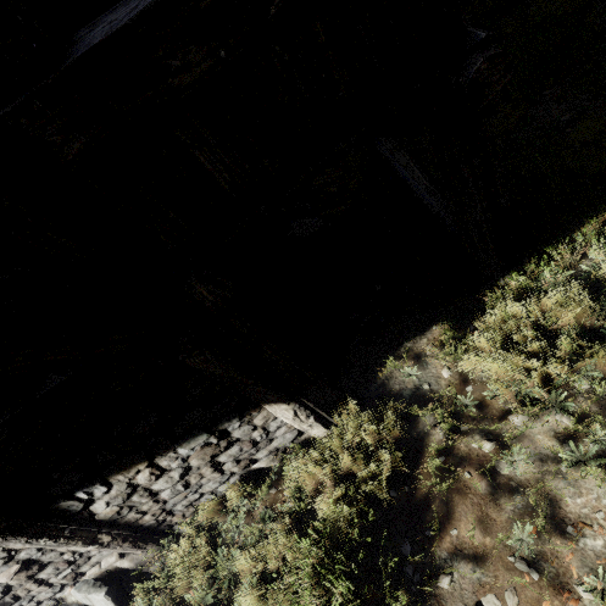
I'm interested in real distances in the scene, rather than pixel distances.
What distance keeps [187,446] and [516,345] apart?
289 cm

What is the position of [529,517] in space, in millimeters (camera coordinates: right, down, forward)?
(1552, 1483, 2641)

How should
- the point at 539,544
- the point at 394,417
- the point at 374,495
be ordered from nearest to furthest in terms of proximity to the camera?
the point at 539,544 < the point at 374,495 < the point at 394,417

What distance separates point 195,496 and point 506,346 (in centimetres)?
336

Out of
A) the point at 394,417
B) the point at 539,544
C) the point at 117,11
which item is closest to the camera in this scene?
the point at 117,11

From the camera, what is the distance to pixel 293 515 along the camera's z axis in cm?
355

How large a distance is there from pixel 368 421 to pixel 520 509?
1329 mm

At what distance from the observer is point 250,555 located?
3470 mm

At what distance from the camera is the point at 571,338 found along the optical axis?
317 centimetres

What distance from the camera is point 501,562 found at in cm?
258

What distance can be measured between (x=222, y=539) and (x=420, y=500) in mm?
2129

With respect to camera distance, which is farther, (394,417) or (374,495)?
(394,417)

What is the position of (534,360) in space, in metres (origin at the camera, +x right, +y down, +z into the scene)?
(1.77, 0.45, 3.00)

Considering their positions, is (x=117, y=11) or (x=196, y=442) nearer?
(x=117, y=11)

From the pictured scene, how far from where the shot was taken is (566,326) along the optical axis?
3242 millimetres

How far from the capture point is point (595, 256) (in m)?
3.45

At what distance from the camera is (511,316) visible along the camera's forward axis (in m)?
3.45

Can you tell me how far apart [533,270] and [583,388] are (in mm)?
1174

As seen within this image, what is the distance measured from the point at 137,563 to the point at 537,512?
400 cm

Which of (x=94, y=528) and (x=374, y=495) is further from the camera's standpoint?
(x=94, y=528)

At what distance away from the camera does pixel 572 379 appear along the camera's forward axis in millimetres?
3020

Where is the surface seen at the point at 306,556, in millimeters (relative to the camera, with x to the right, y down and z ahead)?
(25, 2175, 3238)

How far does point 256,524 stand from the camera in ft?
11.9
